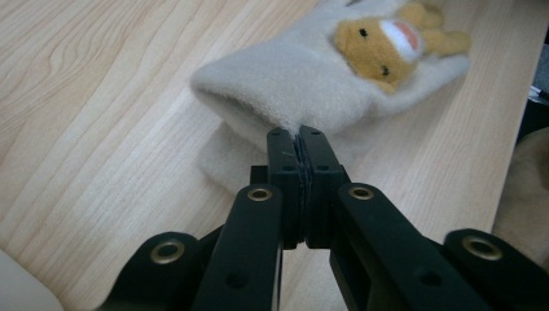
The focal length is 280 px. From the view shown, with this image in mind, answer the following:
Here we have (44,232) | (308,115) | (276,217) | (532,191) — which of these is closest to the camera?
(276,217)

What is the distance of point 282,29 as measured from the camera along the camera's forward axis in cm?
20.5

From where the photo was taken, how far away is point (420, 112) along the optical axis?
0.618ft

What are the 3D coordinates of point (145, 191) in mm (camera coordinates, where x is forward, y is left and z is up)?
(152, 70, -19)

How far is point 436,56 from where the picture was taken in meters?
0.17

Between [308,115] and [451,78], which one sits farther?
[451,78]

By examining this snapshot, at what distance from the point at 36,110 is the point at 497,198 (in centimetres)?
28.1

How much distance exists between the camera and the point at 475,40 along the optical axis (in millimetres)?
219

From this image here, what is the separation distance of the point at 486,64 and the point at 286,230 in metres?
0.22

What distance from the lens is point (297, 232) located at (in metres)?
0.09

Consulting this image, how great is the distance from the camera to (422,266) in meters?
0.05

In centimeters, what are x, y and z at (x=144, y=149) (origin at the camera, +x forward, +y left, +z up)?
(16.1, 7.5, 0.3)

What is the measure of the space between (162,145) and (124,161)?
0.85 inches

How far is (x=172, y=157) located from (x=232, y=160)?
34 millimetres

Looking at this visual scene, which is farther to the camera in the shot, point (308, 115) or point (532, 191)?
point (532, 191)

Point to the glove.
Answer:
[304,78]

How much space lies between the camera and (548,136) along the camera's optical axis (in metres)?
0.22

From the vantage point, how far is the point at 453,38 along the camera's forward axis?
0.19 m
